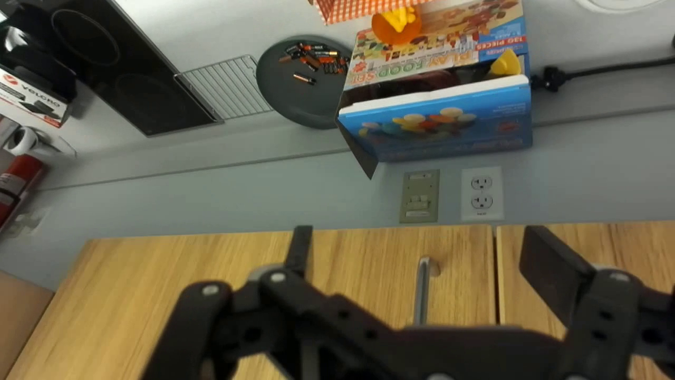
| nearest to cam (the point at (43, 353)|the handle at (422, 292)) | The handle at (422, 292). |
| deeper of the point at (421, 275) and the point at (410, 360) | The point at (421, 275). |
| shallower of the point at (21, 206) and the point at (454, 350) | The point at (454, 350). |
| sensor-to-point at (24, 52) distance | 36.3 inches. |
